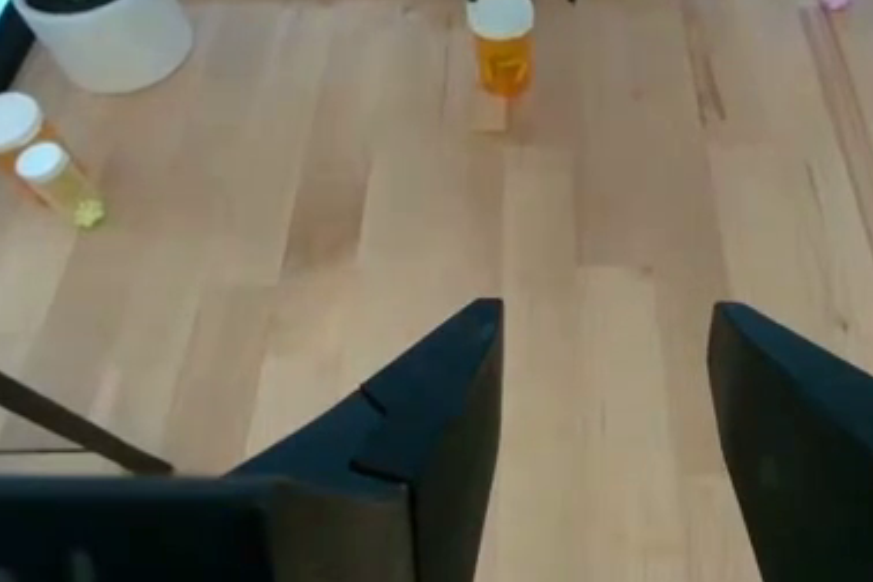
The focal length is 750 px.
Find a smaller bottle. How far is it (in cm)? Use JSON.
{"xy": [51, 172], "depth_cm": 44.8}
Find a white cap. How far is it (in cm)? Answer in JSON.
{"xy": [5, 121], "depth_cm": 46.0}
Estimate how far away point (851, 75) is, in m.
0.567
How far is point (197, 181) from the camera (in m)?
0.516
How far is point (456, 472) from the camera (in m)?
0.075
